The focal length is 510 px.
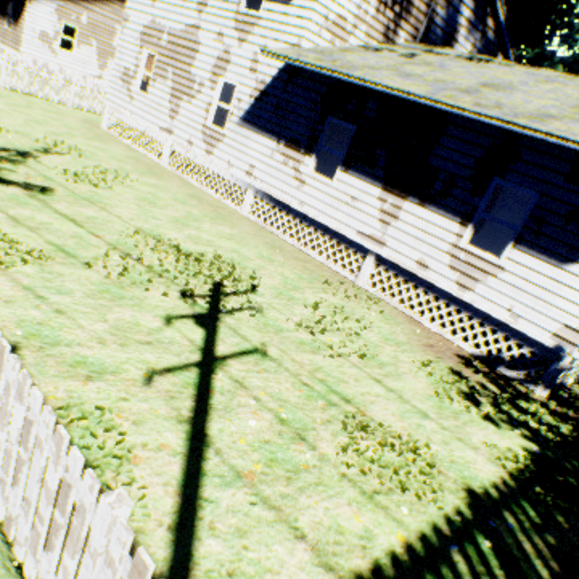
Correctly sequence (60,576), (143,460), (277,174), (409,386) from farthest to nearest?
1. (277,174)
2. (409,386)
3. (143,460)
4. (60,576)

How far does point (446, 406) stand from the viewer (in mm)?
8561

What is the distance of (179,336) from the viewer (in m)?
7.31

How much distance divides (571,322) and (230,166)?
11.0m

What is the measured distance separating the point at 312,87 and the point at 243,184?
361 cm

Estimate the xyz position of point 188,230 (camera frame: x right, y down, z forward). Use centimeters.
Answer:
(-251, -139, 1274)

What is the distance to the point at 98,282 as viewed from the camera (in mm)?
8025

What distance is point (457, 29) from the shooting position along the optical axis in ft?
64.6

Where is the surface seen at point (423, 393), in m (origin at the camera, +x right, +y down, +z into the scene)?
(2.24, 1.79, 8.71)

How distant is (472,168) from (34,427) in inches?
431

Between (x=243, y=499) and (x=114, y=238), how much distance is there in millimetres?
6953

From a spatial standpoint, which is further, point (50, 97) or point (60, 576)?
point (50, 97)

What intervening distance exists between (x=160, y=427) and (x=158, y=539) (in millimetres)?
1477

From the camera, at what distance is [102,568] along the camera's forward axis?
2495 mm

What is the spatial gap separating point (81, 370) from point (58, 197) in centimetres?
703

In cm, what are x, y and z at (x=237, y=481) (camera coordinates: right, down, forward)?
(-53, 191, 491)

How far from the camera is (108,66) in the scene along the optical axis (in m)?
34.7

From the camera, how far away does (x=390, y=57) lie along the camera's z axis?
15.3 m

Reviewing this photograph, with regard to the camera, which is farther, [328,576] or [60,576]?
[328,576]

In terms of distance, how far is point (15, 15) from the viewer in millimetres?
31341

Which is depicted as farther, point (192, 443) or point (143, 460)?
point (192, 443)

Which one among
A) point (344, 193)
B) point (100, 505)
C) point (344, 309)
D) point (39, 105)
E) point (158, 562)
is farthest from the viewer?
point (39, 105)

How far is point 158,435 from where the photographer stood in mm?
5116
